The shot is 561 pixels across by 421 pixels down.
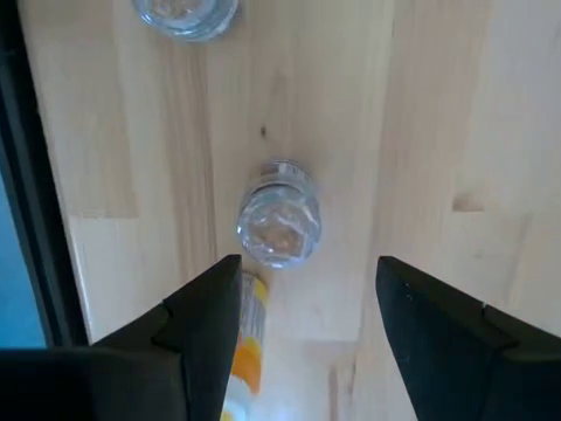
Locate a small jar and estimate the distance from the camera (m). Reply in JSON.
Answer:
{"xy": [278, 225], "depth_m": 0.167}

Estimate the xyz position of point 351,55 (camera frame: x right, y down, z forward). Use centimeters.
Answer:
(3.6, -8.0, 19.4)

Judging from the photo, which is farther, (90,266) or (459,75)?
(90,266)

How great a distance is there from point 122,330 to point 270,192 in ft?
0.376

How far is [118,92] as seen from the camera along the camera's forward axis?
0.669 ft

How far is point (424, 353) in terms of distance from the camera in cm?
7.9

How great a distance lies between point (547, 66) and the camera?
0.636 feet

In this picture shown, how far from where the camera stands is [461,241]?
9.12 inches

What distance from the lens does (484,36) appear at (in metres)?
0.190

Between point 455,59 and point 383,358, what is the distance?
0.196 meters

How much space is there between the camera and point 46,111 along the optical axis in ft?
0.687

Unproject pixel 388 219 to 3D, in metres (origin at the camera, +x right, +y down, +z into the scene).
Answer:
(0.065, 0.005, 0.227)

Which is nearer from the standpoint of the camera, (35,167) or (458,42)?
(458,42)

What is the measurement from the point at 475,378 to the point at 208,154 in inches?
7.05

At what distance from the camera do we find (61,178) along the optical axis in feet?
0.733

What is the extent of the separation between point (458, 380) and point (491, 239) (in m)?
0.190

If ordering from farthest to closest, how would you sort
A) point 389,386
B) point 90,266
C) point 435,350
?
point 389,386
point 90,266
point 435,350

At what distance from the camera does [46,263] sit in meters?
0.240
